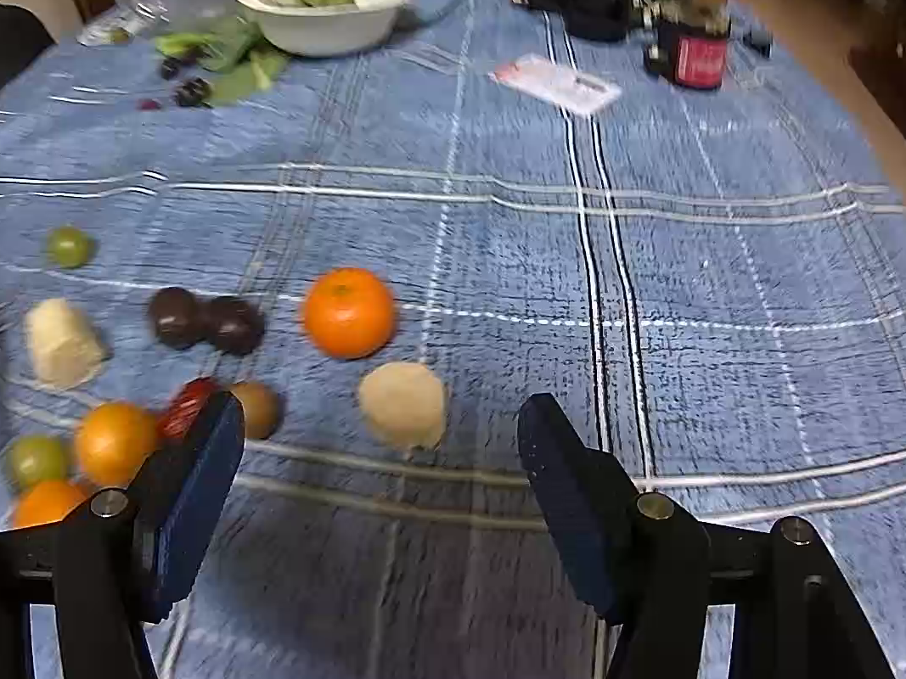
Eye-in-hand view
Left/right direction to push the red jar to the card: left.
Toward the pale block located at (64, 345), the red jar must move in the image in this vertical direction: down.
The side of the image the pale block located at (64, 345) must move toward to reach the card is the right.
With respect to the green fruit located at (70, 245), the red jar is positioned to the right in the frame.
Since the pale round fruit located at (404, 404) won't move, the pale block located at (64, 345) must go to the right in the image to meet it.
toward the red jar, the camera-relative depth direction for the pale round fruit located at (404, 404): farther
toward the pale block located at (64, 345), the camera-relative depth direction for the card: closer
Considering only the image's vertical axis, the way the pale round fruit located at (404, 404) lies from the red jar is down.
